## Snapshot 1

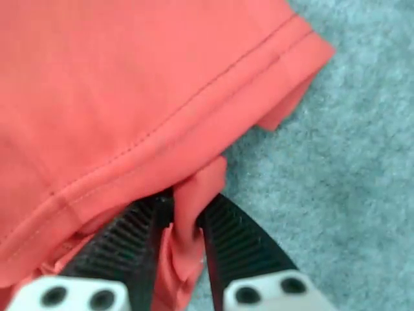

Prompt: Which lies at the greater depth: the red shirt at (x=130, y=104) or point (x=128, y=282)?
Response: the red shirt at (x=130, y=104)

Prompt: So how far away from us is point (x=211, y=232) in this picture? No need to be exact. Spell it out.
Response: ten centimetres

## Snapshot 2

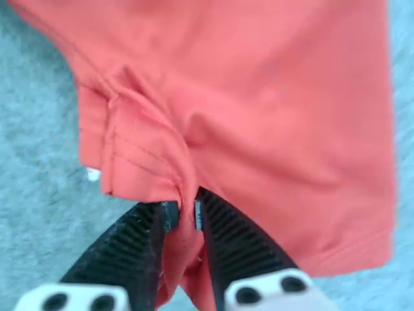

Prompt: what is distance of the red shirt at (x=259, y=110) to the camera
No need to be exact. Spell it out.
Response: fifteen centimetres

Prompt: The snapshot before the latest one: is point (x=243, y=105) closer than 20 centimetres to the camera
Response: yes

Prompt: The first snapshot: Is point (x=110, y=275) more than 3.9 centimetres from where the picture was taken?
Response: yes

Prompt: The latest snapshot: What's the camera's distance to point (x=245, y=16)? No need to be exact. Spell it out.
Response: fourteen centimetres

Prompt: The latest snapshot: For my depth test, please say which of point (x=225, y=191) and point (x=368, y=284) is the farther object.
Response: point (x=368, y=284)

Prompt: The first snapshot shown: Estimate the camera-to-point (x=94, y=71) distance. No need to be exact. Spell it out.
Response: eleven centimetres

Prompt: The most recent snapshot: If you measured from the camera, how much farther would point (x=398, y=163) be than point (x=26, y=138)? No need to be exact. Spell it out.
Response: four centimetres

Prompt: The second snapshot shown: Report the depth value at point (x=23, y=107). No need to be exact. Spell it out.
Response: fourteen centimetres

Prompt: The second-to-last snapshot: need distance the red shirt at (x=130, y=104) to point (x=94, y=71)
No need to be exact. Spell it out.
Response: two centimetres

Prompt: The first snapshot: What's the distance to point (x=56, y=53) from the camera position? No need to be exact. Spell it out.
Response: eleven centimetres

